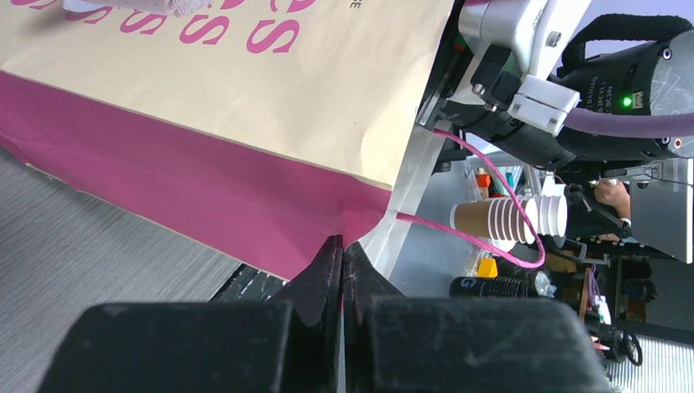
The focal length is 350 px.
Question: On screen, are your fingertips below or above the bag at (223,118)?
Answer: below

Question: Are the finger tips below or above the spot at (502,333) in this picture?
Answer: above

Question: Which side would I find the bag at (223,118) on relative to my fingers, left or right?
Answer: left

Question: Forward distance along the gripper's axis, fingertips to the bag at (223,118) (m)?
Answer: 0.024m

